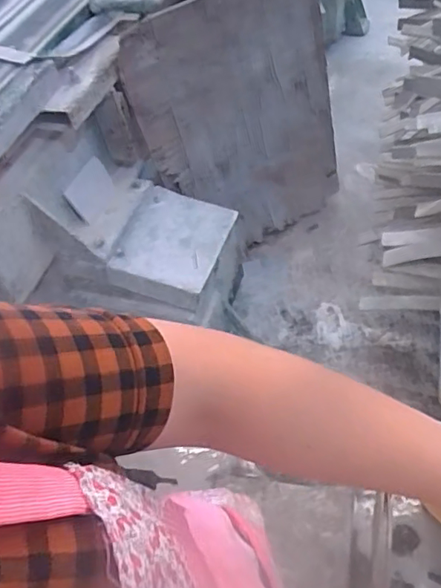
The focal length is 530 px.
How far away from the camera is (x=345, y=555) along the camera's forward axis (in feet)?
3.82

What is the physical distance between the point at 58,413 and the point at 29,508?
0.136ft

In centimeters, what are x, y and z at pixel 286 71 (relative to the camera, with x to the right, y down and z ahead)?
(18.0, -60.4, 138.9)

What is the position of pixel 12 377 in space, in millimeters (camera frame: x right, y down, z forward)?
(-81, 32, 221)

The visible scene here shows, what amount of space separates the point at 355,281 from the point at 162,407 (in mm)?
1374

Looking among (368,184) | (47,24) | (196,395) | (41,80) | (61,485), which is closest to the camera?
(61,485)

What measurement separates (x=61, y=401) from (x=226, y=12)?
1202mm

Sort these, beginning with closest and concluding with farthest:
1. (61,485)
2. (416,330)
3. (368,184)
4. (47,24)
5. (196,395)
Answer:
(61,485) → (196,395) → (47,24) → (416,330) → (368,184)

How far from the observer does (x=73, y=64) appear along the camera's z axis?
3.862 ft

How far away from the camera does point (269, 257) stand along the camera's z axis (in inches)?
65.96

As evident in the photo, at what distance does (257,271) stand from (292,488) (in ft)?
2.14

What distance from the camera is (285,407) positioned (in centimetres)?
29.1

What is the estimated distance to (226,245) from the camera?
1333mm

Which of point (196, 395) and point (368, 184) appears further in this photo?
point (368, 184)

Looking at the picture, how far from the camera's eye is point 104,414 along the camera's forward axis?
244 millimetres

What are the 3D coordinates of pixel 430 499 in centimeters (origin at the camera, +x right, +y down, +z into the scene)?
(11.8, 11.5, 30.2)

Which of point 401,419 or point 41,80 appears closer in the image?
point 401,419

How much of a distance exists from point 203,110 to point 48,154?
1.327 feet

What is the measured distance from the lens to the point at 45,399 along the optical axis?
0.23 meters

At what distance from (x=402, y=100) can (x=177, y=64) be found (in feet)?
2.25

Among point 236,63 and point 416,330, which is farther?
point 416,330

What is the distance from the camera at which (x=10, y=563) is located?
19.1 centimetres

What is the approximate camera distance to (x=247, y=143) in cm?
150.0
